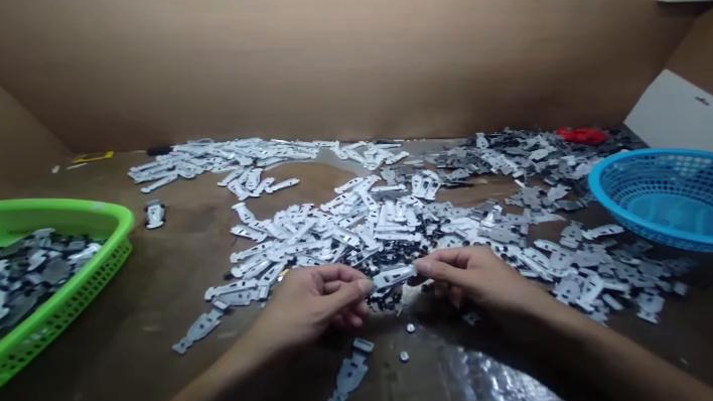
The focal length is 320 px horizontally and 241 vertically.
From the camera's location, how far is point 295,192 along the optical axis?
57.3 cm

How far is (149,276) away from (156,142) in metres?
0.390

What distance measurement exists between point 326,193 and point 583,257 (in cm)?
39.4

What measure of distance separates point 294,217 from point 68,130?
0.541m

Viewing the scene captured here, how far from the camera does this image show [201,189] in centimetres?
60.2

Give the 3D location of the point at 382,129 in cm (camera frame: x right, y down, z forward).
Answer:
(5.6, -20.3, 65.5)

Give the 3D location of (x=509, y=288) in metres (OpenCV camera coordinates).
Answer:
(0.140, 0.103, 0.306)

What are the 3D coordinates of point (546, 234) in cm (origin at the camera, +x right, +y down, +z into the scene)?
(27.8, 6.4, 46.4)

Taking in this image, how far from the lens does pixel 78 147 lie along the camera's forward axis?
0.698m

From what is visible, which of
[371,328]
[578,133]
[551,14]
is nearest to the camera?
[371,328]

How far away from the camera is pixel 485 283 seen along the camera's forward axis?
0.316m

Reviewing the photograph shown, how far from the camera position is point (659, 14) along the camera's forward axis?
0.415m

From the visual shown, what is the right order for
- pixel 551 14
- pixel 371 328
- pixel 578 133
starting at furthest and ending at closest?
pixel 578 133 → pixel 551 14 → pixel 371 328

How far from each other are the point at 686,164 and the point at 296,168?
66.2cm

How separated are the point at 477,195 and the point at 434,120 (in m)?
0.240

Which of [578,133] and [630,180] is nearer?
[630,180]

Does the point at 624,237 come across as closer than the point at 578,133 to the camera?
Yes

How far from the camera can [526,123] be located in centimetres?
63.1

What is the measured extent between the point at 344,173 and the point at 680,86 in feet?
2.128

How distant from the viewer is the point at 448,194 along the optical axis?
21.01 inches

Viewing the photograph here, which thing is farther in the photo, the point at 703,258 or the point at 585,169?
the point at 585,169

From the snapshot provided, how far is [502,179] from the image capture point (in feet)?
1.806

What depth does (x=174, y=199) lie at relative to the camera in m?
0.590
